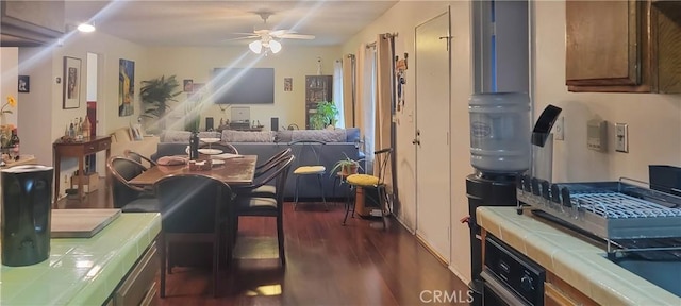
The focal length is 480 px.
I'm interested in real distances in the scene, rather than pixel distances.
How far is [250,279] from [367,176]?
211 cm

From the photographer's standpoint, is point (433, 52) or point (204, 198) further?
point (433, 52)

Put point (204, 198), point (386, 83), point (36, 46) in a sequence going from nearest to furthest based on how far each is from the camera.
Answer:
1. point (36, 46)
2. point (204, 198)
3. point (386, 83)

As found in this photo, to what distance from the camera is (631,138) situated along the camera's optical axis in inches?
71.9

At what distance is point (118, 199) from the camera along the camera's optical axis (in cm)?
358

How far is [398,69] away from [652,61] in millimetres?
3851

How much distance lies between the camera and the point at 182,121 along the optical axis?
9.48 m

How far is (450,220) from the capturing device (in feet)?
12.0

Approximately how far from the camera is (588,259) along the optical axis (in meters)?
1.29

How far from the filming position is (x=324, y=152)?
6004 mm

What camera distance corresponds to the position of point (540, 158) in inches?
99.0

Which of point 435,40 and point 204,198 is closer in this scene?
point 204,198

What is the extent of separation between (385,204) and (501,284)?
367 centimetres

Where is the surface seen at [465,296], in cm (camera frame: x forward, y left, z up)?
(312, -81, -93)

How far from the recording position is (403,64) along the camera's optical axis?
495 cm

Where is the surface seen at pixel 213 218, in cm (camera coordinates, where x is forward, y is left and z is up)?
(315, 83, -43)

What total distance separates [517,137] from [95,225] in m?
2.03

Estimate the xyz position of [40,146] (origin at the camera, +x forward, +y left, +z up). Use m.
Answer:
(5.82, 3.60, 0.08)

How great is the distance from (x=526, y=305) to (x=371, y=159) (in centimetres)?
470

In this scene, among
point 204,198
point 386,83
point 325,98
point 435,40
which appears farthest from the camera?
point 325,98

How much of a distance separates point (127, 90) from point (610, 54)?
8.28m

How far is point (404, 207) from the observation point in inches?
196

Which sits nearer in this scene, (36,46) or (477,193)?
(36,46)
